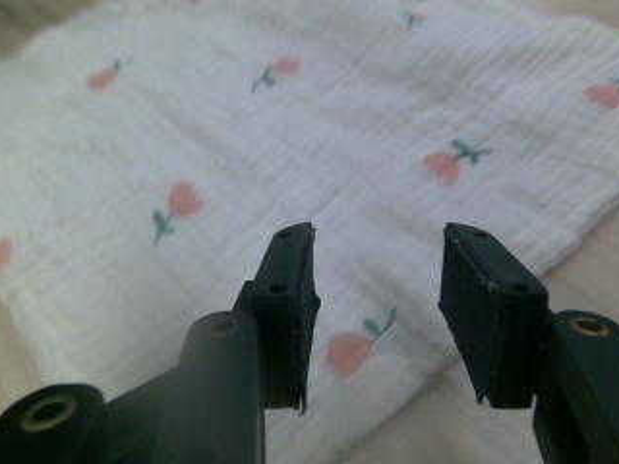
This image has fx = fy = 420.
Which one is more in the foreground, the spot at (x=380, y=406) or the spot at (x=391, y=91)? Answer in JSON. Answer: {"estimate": "spot at (x=380, y=406)"}
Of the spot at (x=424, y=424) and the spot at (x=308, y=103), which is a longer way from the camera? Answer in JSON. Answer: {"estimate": "spot at (x=308, y=103)"}
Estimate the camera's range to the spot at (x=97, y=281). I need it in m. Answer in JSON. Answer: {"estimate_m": 0.165}
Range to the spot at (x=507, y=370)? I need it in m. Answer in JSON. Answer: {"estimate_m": 0.071}
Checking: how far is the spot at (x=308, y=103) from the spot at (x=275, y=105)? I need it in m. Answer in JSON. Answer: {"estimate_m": 0.016}
